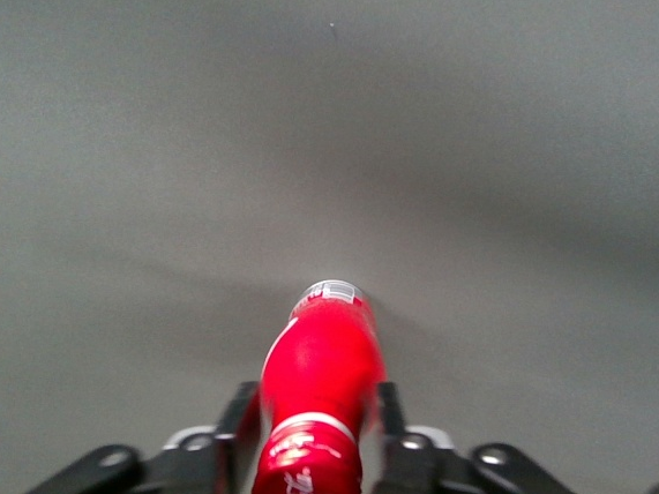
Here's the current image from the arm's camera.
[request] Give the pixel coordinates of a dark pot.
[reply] I don't see the dark pot anywhere in the frame.
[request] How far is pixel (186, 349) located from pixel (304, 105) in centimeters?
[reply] About 17.5 centimeters, straight-line.
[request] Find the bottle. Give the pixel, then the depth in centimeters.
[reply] (321, 379), 14.8 centimeters
